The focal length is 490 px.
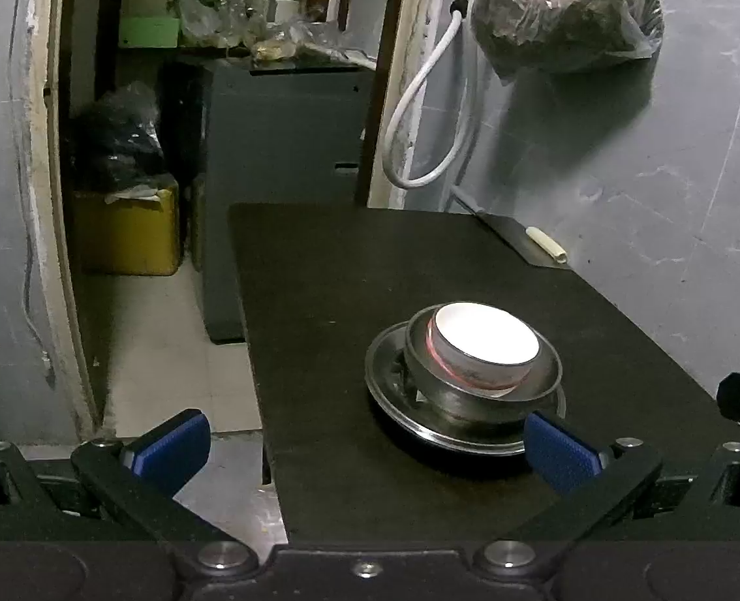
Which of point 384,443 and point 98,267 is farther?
point 98,267

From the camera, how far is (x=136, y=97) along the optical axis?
1605 millimetres

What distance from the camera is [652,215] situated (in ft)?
1.82

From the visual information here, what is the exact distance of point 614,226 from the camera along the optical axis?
2.033ft

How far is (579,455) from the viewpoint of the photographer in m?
0.10

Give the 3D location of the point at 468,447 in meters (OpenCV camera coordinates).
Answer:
(0.067, 0.100, 0.317)

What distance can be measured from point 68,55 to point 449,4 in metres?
0.79

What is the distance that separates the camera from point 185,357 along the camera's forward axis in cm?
147.6

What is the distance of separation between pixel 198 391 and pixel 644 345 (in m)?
1.20

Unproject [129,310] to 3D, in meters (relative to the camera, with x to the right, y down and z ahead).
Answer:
(-0.863, 0.040, 1.608)

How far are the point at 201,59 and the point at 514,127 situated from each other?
144.2cm

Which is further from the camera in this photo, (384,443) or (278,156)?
(278,156)

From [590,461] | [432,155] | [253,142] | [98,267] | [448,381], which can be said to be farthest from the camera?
[98,267]

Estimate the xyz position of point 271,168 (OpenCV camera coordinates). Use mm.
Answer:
(-273, -366, 1301)

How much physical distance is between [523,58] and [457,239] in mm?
286

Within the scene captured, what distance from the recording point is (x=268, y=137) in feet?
4.11

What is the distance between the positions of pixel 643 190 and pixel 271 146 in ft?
3.23

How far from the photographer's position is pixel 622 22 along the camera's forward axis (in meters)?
0.46

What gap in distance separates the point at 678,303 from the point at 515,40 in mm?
403

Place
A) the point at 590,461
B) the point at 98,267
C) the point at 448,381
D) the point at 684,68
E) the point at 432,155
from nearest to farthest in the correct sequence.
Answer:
the point at 590,461 < the point at 448,381 < the point at 684,68 < the point at 432,155 < the point at 98,267

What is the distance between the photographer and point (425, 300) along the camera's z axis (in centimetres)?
54.4

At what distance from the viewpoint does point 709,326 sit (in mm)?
478

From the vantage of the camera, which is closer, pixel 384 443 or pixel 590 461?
pixel 590 461
